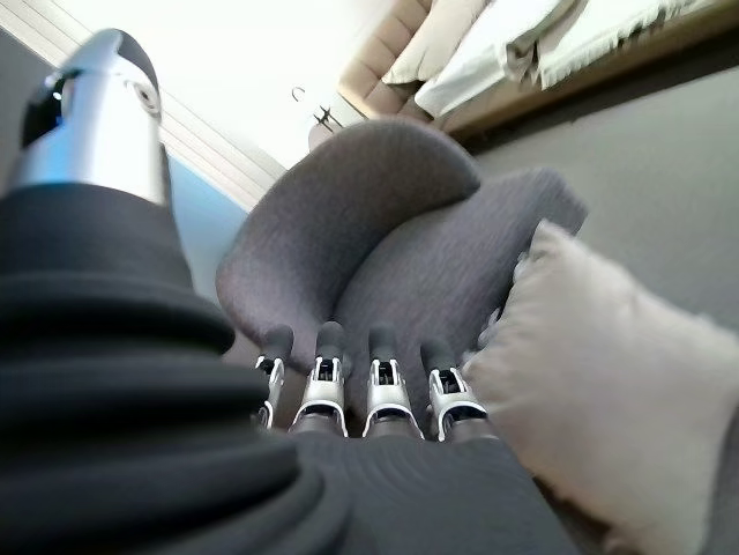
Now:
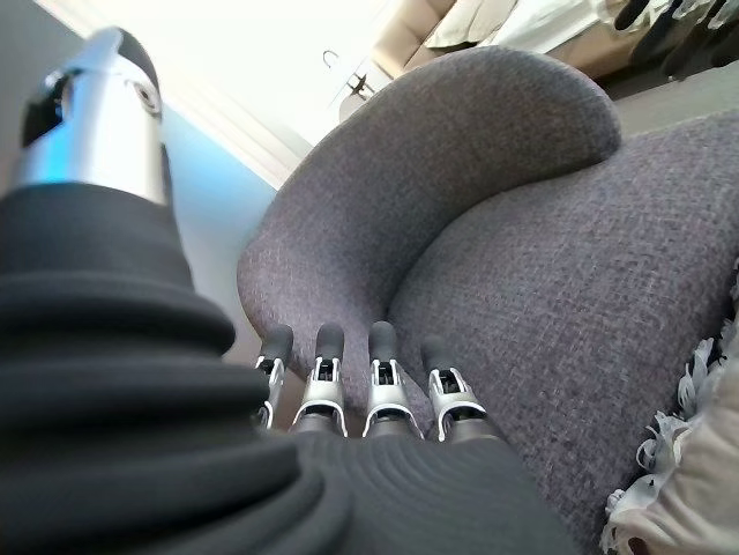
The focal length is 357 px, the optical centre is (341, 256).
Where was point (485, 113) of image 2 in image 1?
[396, 162]
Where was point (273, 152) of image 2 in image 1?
[248, 174]
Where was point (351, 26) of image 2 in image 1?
[316, 64]
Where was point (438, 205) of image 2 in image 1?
[373, 225]
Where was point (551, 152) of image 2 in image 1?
[438, 190]
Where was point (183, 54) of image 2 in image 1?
[165, 88]
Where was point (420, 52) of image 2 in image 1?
[379, 87]
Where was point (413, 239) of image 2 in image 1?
[356, 251]
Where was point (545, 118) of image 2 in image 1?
[431, 168]
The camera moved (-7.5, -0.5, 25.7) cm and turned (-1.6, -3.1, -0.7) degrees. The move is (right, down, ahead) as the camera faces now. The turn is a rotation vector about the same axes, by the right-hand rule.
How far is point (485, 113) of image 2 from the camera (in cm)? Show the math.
In image 1: (396, 162)
Lens distortion: small
With the camera's turn undone = (396, 162) rotated by (1.6, 3.1, 0.7) degrees = (418, 151)
Shift in x = 418 - 485 = -67 px
Pixels from centre = 418 - 341 = 77 px
Depth = (focal length · move right - pixels from centre · move ahead) / shift = (357 · (-7.5) - 77 · 25.7) / (-67) = (-2677.5 - 1978.9) / (-67) = -4656.4 / (-67) = 69.5 cm
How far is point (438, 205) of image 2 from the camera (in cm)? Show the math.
In image 1: (373, 225)
Lens distortion: small
With the camera's turn undone = (373, 225) rotated by (1.6, 3.1, 0.7) degrees = (393, 215)
Shift in x = 393 - 438 = -45 px
Pixels from centre = 393 - 341 = 52 px
Depth = (focal length · move right - pixels from centre · move ahead) / shift = (357 · (-7.5) - 52 · 25.7) / (-45) = (-2677.5 - 1336.4) / (-45) = -4013.9 / (-45) = 89.2 cm
